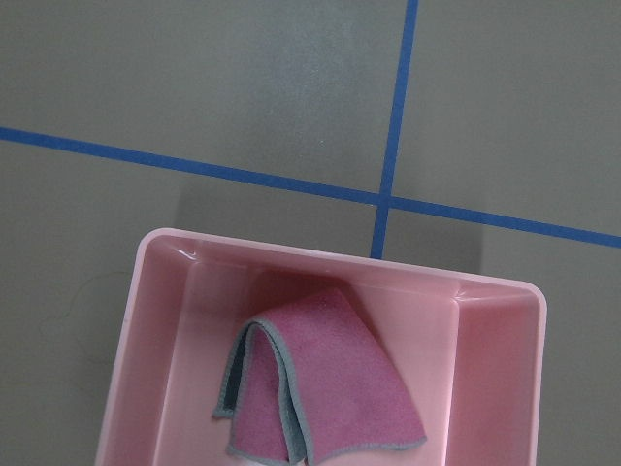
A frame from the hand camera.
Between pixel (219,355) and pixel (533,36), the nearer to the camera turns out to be pixel (219,355).
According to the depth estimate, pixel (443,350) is 37.1 centimetres from the camera.
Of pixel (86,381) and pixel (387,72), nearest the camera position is pixel (86,381).
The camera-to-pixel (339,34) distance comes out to 40.0 centimetres.
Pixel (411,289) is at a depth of 35.9 centimetres.
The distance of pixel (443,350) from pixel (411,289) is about 6.1 centimetres.
